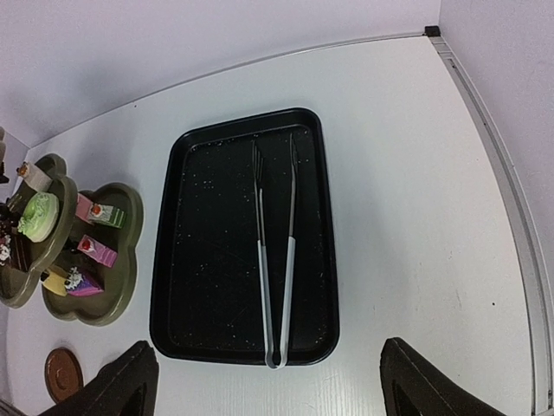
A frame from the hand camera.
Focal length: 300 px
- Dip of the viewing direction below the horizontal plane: 62 deg
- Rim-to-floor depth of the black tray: 2 cm
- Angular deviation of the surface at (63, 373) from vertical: 88 deg
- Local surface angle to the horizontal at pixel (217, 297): 1 deg
